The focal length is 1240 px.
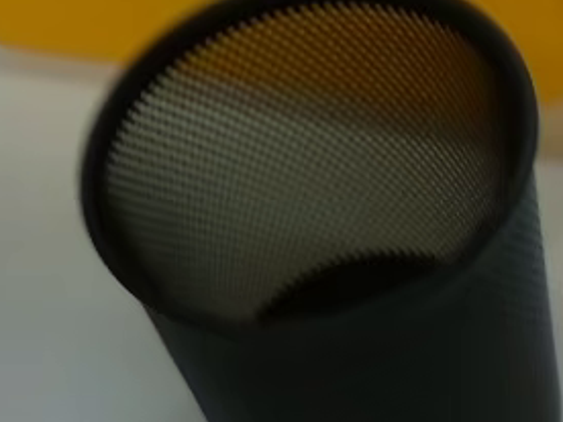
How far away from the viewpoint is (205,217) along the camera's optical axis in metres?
0.279

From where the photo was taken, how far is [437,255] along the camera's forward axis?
31.4cm

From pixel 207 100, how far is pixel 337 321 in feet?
0.257

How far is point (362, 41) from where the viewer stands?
0.834 ft

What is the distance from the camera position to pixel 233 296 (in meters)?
0.303

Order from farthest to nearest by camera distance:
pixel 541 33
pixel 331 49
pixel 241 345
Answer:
pixel 541 33 > pixel 331 49 > pixel 241 345

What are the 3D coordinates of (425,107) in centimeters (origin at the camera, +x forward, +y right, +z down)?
(26.2, 3.0, -2.2)

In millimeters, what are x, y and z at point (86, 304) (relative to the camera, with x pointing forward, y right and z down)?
(342, -54, 26)

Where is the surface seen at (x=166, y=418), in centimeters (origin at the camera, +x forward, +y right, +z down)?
(31.6, -2.9, 5.3)

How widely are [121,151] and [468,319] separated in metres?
0.074

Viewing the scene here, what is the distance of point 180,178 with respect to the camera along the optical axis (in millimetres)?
265

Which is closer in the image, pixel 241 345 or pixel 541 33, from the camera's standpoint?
pixel 241 345

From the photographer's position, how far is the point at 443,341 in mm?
216

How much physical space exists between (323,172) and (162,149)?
4.8 centimetres

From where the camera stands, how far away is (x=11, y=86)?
401 millimetres

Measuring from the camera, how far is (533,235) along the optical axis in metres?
0.227

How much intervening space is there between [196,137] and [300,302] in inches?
2.92

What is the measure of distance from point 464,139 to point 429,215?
0.040 meters

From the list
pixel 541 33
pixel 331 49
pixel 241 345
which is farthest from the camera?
pixel 541 33

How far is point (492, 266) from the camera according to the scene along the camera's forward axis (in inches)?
8.31

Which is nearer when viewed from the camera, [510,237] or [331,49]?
[510,237]
